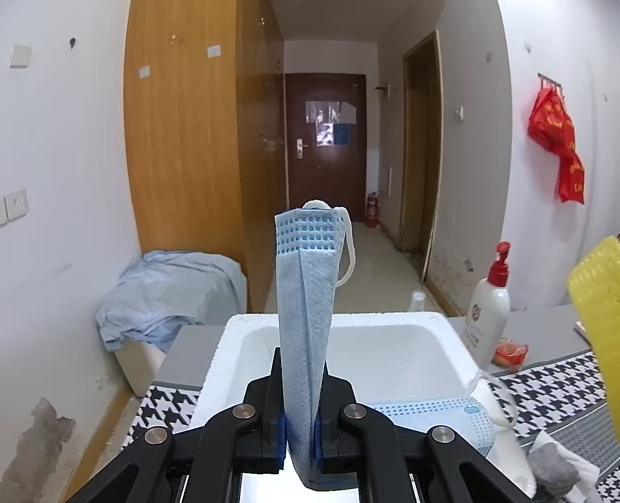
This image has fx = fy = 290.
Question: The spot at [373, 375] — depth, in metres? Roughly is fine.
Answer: approximately 0.22 m

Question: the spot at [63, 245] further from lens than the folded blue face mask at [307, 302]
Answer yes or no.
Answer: yes

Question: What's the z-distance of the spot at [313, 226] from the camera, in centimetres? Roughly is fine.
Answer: approximately 8 cm

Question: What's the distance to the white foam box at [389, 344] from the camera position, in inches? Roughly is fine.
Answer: approximately 8 in

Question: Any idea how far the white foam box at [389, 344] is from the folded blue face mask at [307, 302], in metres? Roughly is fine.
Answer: approximately 0.16 m

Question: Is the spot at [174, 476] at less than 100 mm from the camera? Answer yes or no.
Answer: yes

